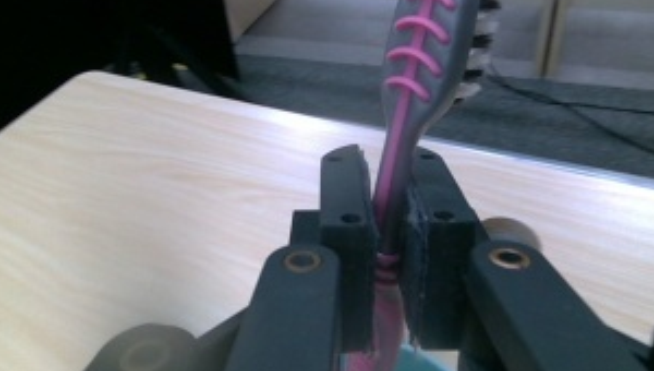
The surface at [94, 81] is at a depth of fifty-nine centimetres.
The surface at [280, 201] is at a depth of forty centimetres.
The toothbrush at [434, 27] is at a depth of eight centimetres.
The surface at [354, 158] is at a depth of eleven centimetres.
The surface at [639, 337] is at a depth of twenty-eight centimetres.
The surface at [495, 105] is at a depth of one hundred forty-one centimetres.
